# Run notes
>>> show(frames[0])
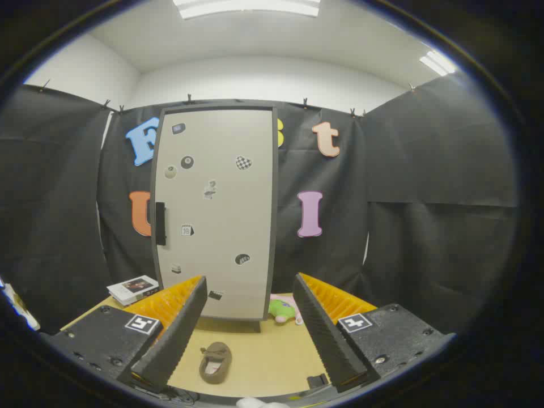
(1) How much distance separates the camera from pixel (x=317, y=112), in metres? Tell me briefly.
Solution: About 1.22 metres.
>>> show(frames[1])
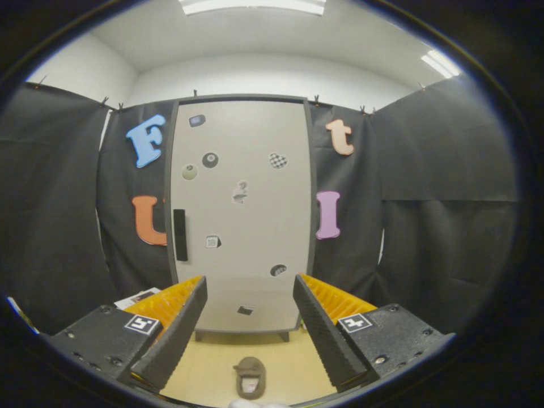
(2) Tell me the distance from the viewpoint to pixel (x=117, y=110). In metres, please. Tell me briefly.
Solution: Around 0.79 metres.
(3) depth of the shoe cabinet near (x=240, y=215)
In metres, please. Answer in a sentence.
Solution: The depth is 0.47 metres.
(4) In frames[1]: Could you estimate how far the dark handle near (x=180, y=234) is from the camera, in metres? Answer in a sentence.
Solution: The depth is 0.43 metres.
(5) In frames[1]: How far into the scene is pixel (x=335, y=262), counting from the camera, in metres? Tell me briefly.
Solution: Roughly 1.18 metres.
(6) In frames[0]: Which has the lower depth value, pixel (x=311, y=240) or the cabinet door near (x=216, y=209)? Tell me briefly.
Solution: Should be the cabinet door near (x=216, y=209).
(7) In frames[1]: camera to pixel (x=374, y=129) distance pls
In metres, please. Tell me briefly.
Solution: Roughly 1.19 metres from the viewpoint.
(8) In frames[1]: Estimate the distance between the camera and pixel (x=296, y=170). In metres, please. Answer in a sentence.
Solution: That's 0.49 metres.
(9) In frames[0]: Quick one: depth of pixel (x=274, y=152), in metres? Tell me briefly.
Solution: Roughly 0.56 metres.
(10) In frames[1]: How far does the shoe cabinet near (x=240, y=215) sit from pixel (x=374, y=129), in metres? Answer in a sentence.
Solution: I'd say 1.39 metres.
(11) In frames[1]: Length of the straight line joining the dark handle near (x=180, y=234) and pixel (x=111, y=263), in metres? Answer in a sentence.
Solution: I get 0.99 metres.
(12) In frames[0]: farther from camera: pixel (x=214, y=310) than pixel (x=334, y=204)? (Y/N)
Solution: N
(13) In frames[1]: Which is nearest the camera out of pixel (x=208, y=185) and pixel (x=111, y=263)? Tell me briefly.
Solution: Pixel (x=208, y=185), it seems.
